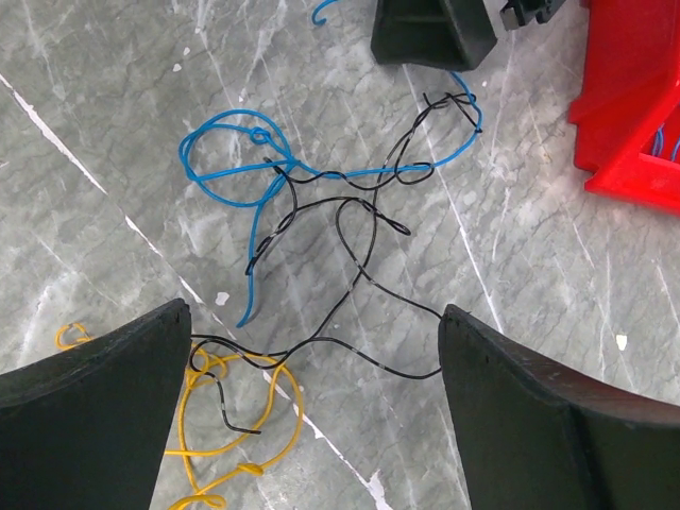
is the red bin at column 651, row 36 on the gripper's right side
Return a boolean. true
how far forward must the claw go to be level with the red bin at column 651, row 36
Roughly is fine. Approximately 0.17m.
